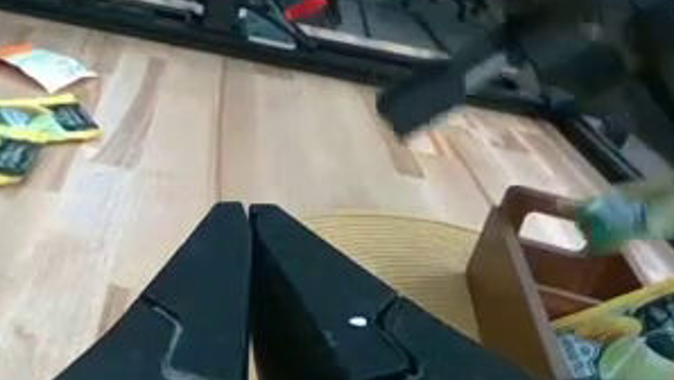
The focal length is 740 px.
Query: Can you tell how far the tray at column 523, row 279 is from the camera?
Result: 40.2 centimetres
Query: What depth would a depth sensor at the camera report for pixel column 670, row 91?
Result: 30.6 centimetres
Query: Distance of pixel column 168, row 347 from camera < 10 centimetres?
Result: yes
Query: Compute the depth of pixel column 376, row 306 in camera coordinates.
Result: 7.6 centimetres
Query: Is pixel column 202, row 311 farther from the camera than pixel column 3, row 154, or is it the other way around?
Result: pixel column 3, row 154
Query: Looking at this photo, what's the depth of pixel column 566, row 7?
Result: 27.3 centimetres
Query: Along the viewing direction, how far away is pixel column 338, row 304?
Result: 7.6 centimetres
